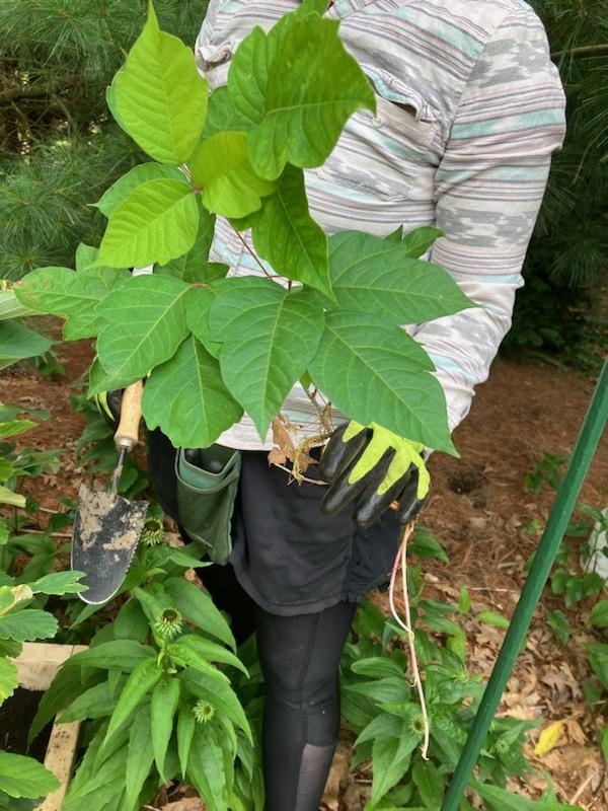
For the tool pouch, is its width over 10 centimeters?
No.
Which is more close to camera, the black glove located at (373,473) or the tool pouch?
black glove
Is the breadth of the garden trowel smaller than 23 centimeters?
Yes.
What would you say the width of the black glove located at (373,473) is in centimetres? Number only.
12
